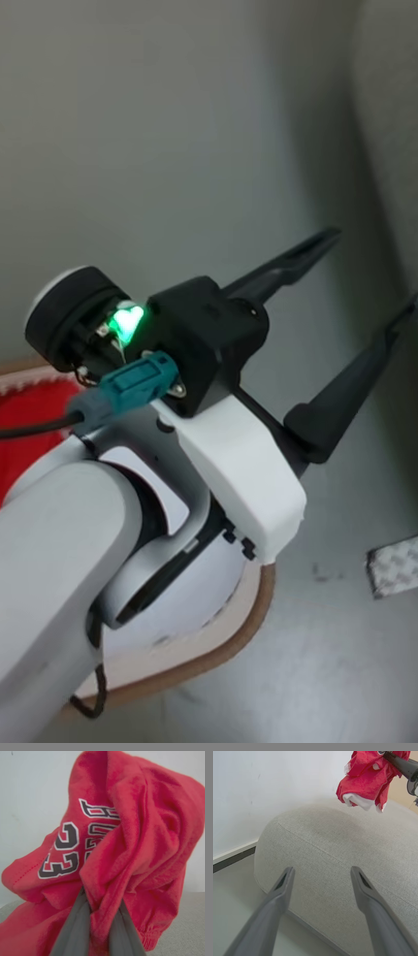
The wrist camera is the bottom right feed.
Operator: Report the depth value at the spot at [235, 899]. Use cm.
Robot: Roughly 49.4cm from the viewpoint.
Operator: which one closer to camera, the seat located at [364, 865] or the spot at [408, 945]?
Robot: Looks like the spot at [408, 945].
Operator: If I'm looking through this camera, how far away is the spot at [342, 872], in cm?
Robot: I'd say 29.7cm.
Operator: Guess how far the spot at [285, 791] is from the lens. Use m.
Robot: About 0.674m.
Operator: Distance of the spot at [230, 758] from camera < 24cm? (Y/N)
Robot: N.
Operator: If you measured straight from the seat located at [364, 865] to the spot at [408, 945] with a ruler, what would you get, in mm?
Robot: I'd say 264mm.
